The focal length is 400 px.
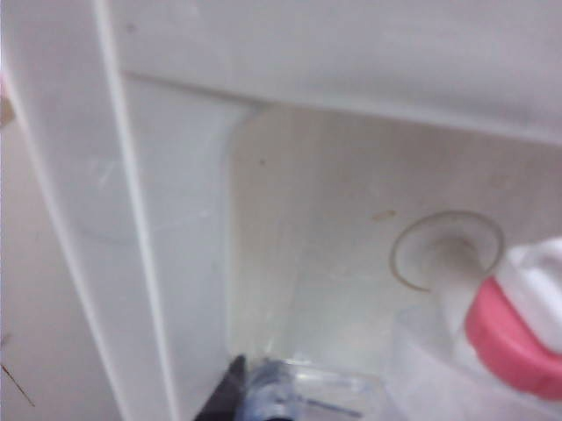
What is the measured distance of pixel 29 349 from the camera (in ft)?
0.660

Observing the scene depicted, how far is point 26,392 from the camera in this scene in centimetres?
21.1

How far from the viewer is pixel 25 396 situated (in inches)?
8.33

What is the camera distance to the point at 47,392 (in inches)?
8.37

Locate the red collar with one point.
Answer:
[515, 338]
